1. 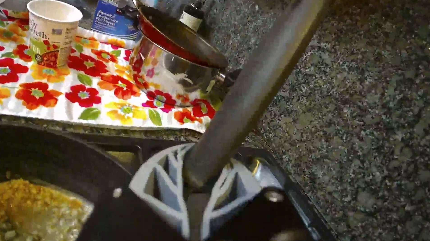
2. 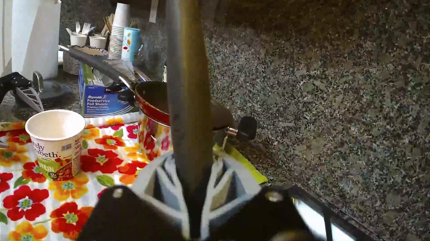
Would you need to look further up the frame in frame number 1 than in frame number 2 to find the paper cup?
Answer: yes
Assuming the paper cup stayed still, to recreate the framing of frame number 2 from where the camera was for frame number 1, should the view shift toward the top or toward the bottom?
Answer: toward the top
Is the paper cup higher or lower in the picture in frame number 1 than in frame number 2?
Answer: higher
